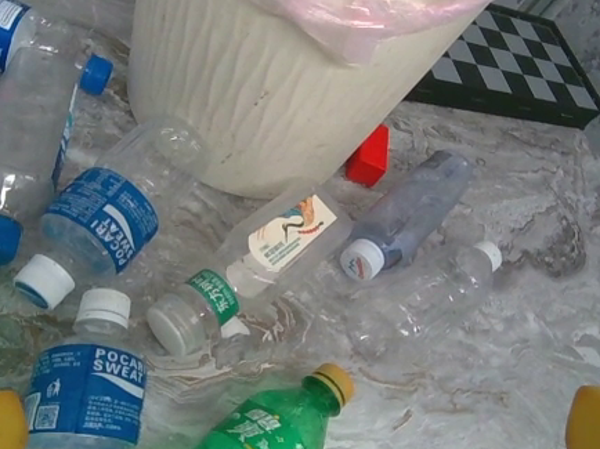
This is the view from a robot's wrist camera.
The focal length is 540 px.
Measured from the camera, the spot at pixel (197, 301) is thirty-five centimetres away.
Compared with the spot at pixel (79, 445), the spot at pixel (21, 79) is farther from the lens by eleven centimetres.
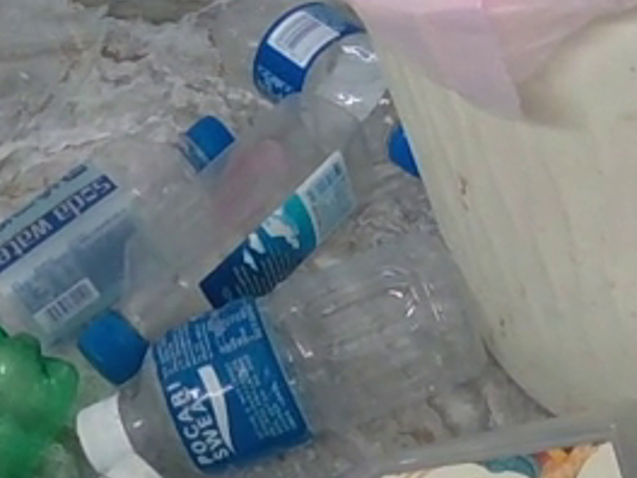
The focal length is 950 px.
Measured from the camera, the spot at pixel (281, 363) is thirty-six centimetres away.
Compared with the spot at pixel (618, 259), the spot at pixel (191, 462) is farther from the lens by nine centimetres.
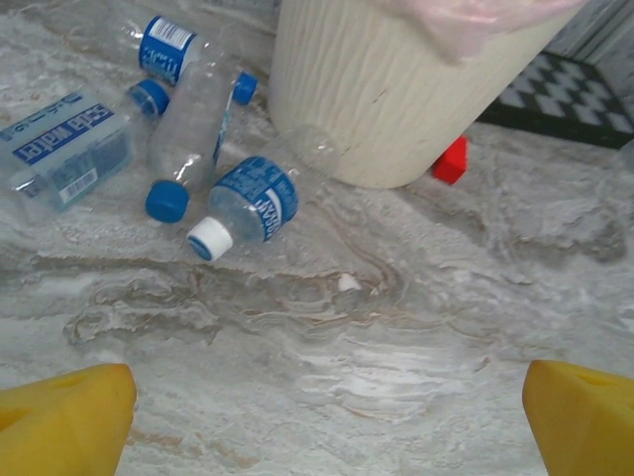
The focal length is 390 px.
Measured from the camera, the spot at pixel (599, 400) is seven centimetres away.
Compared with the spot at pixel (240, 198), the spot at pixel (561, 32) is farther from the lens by forty-five centimetres.
